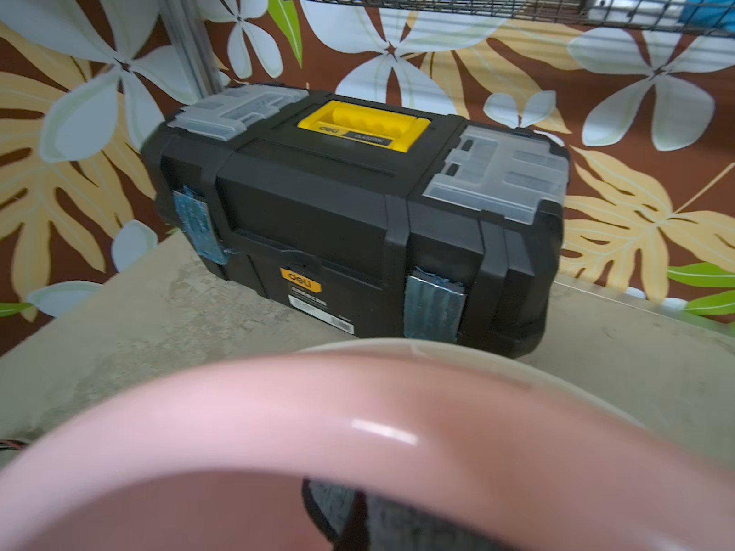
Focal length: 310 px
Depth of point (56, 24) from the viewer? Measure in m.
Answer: approximately 0.377 m
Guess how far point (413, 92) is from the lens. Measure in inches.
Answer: approximately 15.2 in
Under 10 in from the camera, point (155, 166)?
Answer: no
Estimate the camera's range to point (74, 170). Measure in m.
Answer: approximately 0.430 m
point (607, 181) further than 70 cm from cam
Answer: no
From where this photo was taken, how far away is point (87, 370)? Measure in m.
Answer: approximately 0.361 m
